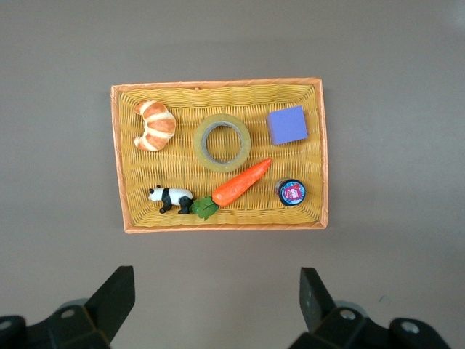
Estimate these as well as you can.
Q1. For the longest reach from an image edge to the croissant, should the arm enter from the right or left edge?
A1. right

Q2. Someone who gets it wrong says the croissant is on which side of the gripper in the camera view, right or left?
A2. right

